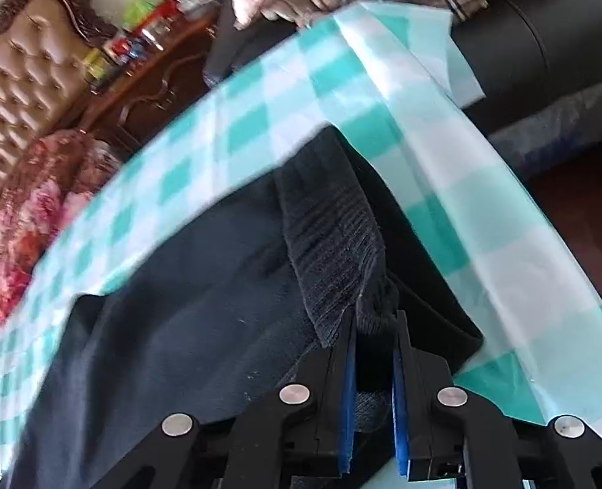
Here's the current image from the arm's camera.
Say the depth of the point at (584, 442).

Approx. 0.049 meters.

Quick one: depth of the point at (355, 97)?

Approx. 0.330 meters.

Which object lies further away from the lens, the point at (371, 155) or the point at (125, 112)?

The point at (125, 112).

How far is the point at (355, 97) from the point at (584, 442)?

Approx. 0.332 meters.

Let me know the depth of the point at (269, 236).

Approx. 0.265 meters.

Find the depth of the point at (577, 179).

Approx. 0.756 meters.

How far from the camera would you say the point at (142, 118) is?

Approx. 1.076 meters.

